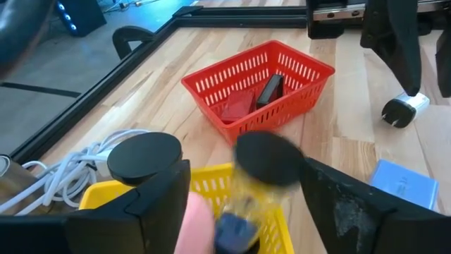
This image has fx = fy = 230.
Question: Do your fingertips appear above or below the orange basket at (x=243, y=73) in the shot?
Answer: below

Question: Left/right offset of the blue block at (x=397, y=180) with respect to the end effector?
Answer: 13.3 centimeters to the right

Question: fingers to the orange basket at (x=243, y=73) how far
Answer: approx. 23.6 centimeters

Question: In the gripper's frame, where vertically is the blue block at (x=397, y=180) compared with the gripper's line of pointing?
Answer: 5.0 centimeters down

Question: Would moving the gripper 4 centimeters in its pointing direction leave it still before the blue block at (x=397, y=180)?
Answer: yep

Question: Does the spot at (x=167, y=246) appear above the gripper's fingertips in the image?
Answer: nope

